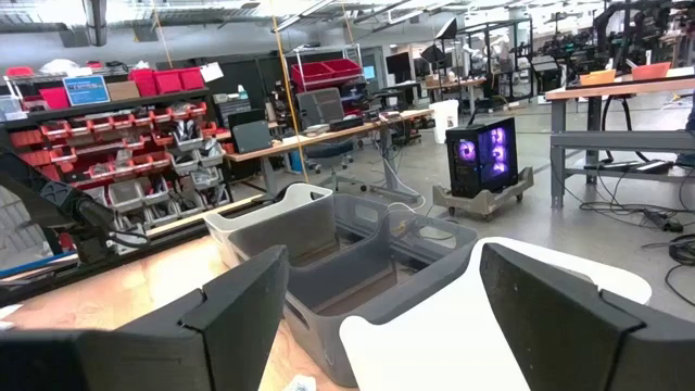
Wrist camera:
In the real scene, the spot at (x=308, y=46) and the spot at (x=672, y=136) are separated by 3.70 meters, point to point.
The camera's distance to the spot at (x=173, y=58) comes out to 3.94 meters.
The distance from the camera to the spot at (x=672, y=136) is 1.64 meters.
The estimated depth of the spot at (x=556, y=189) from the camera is 2.24 meters.
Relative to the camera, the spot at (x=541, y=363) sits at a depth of 0.08 meters.
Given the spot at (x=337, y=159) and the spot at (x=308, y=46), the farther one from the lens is the spot at (x=308, y=46).
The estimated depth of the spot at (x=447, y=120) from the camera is 3.60 meters.
